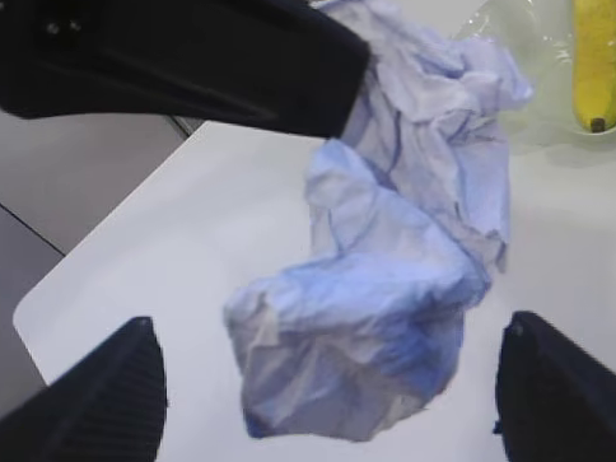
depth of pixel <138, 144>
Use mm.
1375 mm
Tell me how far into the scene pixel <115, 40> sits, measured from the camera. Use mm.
135 mm
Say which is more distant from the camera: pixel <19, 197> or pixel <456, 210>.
pixel <19, 197>
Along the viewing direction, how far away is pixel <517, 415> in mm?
109 mm
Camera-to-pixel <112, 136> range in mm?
1341 mm
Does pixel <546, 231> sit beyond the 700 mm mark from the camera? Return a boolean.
false
